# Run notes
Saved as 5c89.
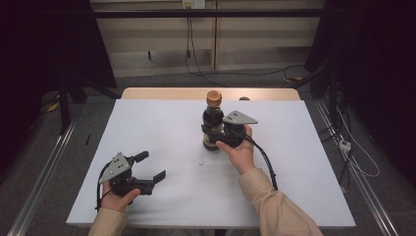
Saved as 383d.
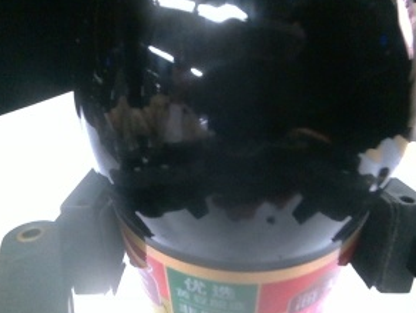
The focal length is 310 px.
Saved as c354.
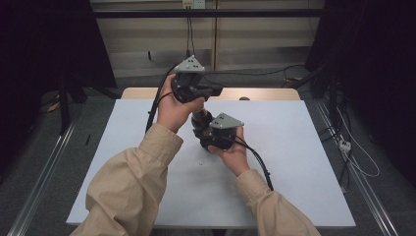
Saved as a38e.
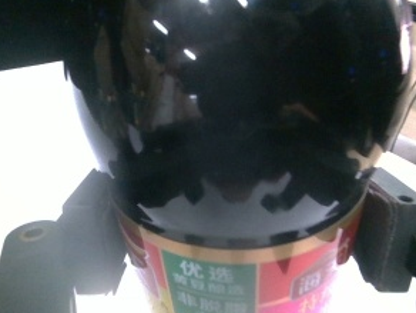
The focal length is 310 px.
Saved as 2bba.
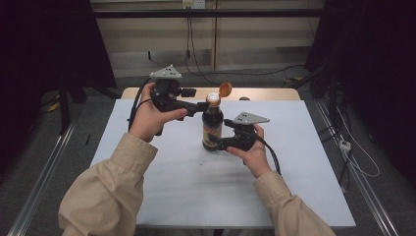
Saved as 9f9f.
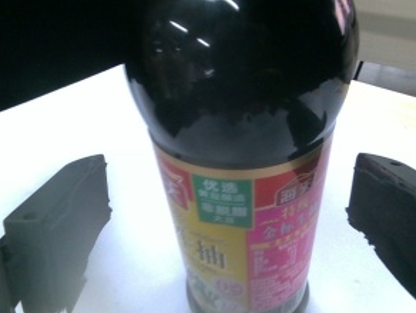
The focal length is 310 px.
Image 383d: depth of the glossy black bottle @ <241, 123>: 0.049m
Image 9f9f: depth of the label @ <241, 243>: 0.100m
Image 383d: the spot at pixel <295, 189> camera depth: 0.055m
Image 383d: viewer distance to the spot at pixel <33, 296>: 0.051m
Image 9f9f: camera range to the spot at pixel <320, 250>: 0.205m
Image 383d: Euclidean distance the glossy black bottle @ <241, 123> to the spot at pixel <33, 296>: 0.045m
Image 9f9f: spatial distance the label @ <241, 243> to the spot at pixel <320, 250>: 0.127m
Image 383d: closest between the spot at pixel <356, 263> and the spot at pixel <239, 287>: the spot at pixel <239, 287>
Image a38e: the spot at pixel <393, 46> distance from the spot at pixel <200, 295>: 0.063m
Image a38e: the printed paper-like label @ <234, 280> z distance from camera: 0.068m
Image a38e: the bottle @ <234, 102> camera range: 0.049m
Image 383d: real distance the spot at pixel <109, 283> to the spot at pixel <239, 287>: 0.037m
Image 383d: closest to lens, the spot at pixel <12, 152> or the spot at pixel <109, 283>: the spot at pixel <109, 283>
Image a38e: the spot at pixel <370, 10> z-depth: 0.048m
